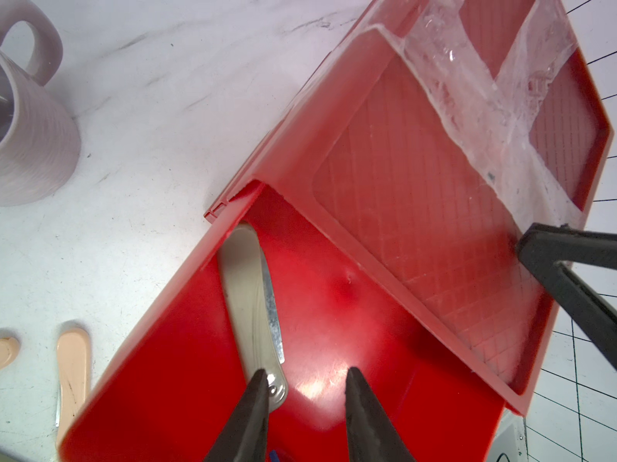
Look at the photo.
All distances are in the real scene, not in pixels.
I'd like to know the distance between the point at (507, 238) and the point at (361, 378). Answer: 10.8 cm.
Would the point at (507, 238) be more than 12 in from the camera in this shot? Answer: No.
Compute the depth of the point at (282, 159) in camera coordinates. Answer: 8.1 cm.
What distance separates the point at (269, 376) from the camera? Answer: 14.0 cm.
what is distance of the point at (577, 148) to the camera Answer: 17.9 cm.
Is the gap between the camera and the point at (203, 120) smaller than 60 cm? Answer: Yes.
